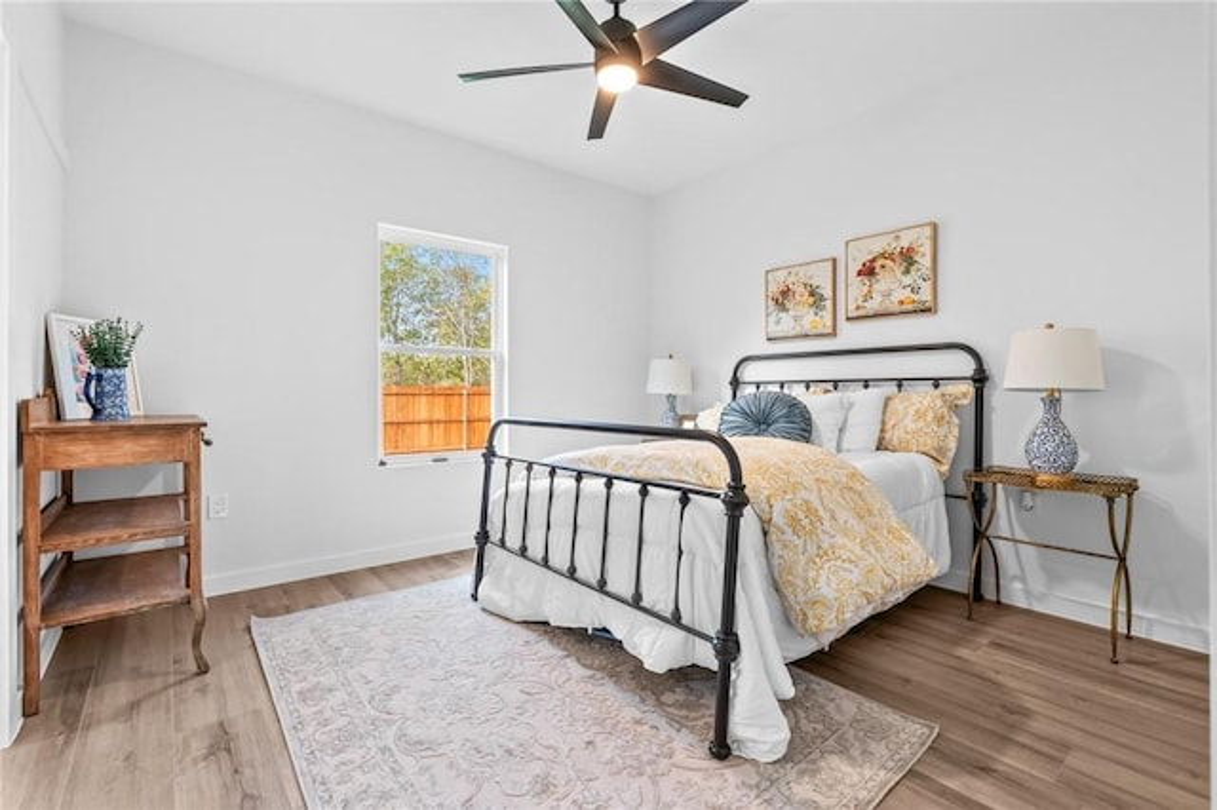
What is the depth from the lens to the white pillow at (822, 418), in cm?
318.4
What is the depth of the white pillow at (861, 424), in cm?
310.5
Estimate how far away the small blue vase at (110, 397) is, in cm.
218.9
